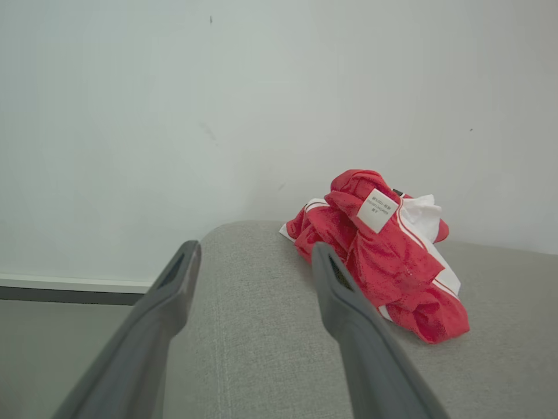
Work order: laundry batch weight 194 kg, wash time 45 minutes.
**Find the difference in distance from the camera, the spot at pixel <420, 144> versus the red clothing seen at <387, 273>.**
Around 375 millimeters deeper.

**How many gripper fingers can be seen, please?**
There are two gripper fingers in view.

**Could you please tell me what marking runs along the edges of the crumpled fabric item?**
White trim or stripes

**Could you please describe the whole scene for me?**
A crumpled red and white garment lies on a grey fabric-covered surface in front of a plain, pale wall. Two dark gripper fingers reach in from the bottom of the view, and nothing is held between them.

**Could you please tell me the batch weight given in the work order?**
194 kg

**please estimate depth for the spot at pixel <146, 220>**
553 millimeters.

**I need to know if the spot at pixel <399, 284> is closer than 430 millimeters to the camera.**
yes

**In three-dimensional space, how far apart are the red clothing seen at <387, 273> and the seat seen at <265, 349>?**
Close to 127 millimeters.

